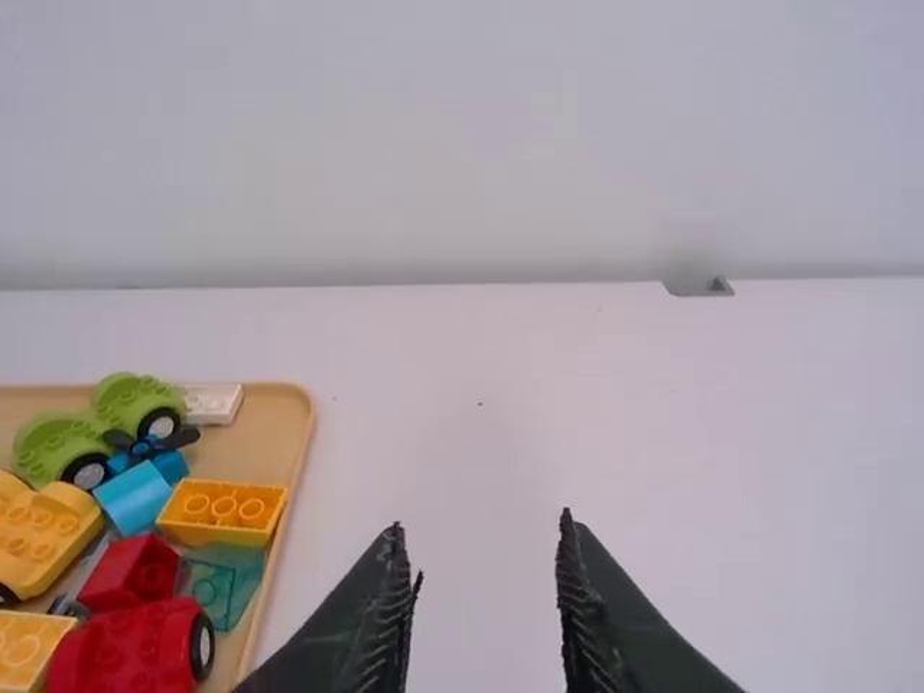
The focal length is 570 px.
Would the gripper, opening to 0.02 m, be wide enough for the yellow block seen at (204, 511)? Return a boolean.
False
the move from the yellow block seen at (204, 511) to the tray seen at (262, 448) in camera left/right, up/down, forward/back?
Right by 0.006 m, up by 0.023 m, forward by 0.069 m
